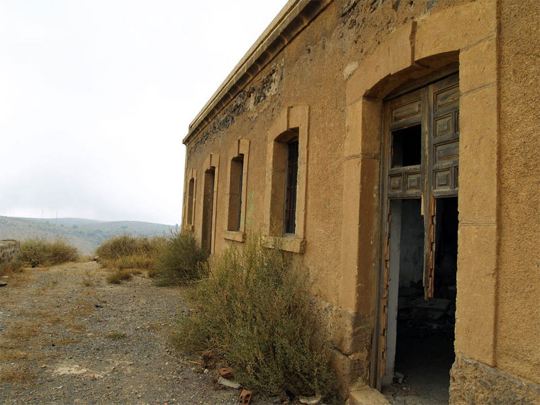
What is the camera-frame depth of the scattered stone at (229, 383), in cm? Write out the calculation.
Opposite edges: (217, 379), (240, 387)
True span across the view ≈ 25.7 cm
Span in pixels = √((240 − 217)² + (387 − 379)²) = 24 px
Focal length ≈ 350 px
Distance = focal length × true span ÷ span in pixels = 350 × 25.7 ÷ 24 = 374.8 cm
